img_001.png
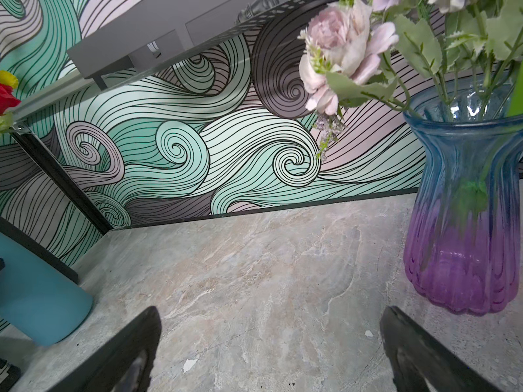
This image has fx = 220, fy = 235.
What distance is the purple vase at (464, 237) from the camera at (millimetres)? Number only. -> 211
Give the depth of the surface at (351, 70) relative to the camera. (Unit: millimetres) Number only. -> 148
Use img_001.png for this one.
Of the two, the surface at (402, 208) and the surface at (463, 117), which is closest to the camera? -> surface at (463, 117)
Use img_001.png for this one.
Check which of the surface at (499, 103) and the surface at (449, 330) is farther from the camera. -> surface at (449, 330)
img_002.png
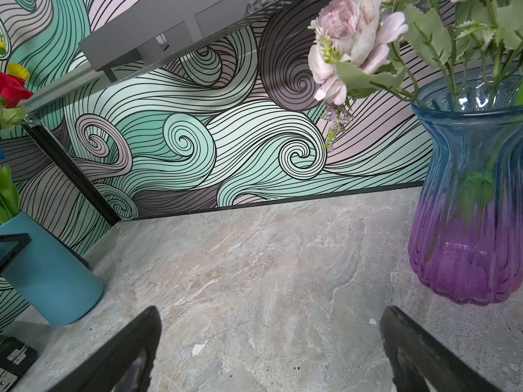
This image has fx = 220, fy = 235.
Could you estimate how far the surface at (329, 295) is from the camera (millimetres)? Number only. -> 327
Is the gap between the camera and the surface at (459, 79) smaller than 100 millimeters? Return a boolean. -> false
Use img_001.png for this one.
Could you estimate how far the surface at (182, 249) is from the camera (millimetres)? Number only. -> 551
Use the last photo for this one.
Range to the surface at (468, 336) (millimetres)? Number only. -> 238
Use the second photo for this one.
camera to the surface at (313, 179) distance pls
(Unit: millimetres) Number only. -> 537
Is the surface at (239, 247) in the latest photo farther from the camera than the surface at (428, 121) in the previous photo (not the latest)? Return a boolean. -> true
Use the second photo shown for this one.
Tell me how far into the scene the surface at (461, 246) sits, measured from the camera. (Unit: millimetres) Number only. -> 226
